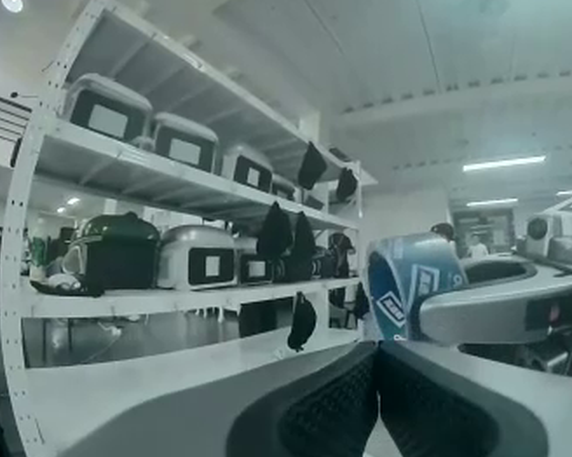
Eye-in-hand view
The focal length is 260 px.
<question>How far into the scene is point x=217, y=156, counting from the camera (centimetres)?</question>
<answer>Roughly 112.5 centimetres.</answer>
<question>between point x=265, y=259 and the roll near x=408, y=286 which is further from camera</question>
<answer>Point x=265, y=259, by depth.</answer>
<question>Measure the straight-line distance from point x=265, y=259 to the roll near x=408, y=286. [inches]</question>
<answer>About 42.6 inches apart.</answer>
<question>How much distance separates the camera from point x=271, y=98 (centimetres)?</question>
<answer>241.6 centimetres, roughly.</answer>
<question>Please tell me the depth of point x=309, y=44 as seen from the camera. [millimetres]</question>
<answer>That's 1942 millimetres.</answer>
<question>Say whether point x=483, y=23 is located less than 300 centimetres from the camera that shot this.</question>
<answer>Yes.</answer>
